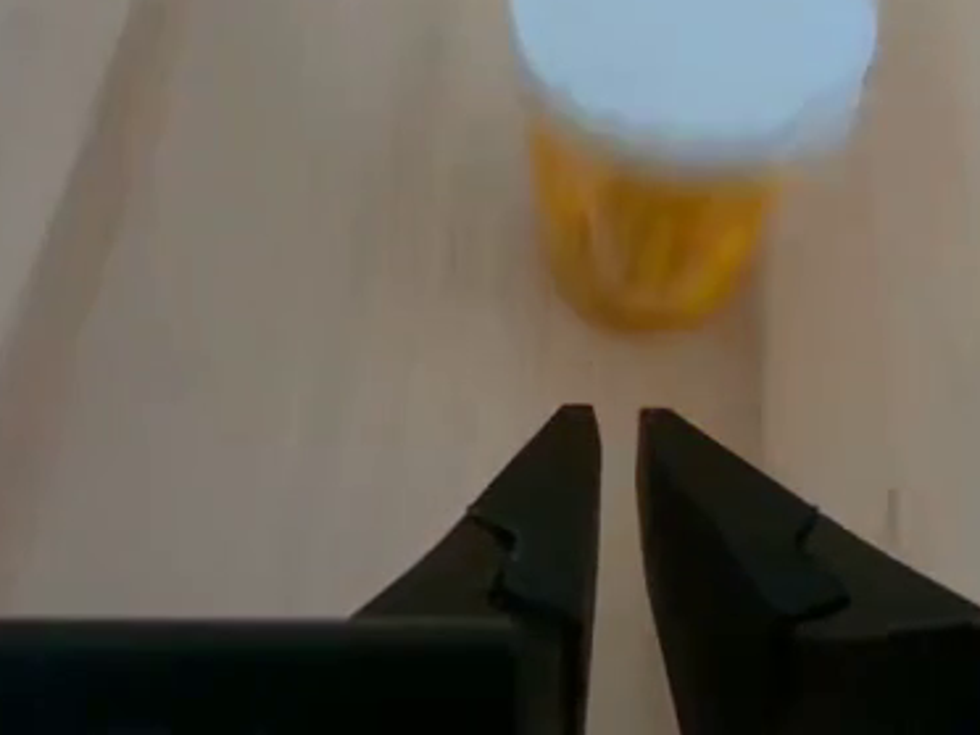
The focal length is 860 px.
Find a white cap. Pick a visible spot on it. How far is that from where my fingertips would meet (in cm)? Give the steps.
Where the fingertips would meet: at (630, 439), depth ≈ 10.9 cm
White cap: at (694, 1), depth ≈ 10.2 cm
Forward = object depth - fingertip depth = 10.2 - 10.9 = -0.7 cm
Right of the fingertips ≈ 0.7 cm
Down from the fingertips ≈ -5.3 cm
Distance = √(forward² + right² + down²) = √((-0.7)² + 0.7² + (-5.3)²) = 5.4 cm
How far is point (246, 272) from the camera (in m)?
0.161
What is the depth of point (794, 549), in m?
0.068
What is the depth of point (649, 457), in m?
0.101
